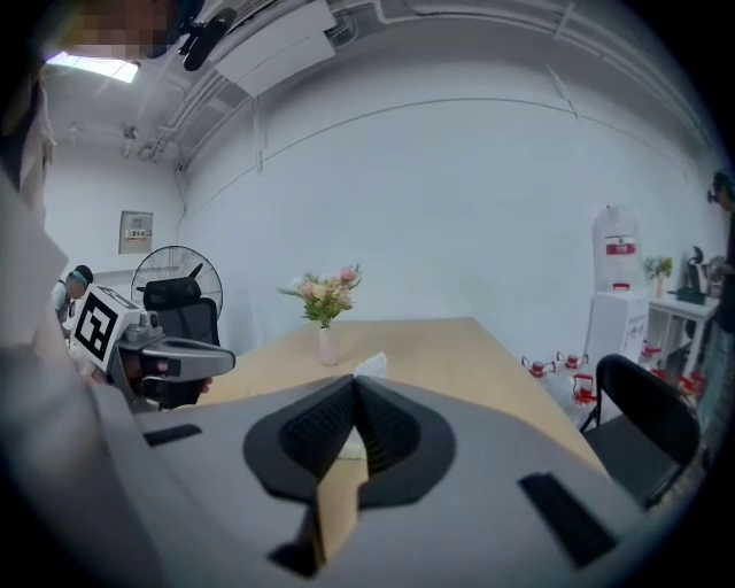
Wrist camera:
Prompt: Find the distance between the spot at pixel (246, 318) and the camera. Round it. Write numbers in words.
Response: One hundred forty-two centimetres

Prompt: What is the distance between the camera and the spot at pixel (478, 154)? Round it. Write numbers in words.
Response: Seventy centimetres

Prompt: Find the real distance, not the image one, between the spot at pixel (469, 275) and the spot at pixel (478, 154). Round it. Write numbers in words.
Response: Sixty-nine centimetres

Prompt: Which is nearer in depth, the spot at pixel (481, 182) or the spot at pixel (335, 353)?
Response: The spot at pixel (335, 353)

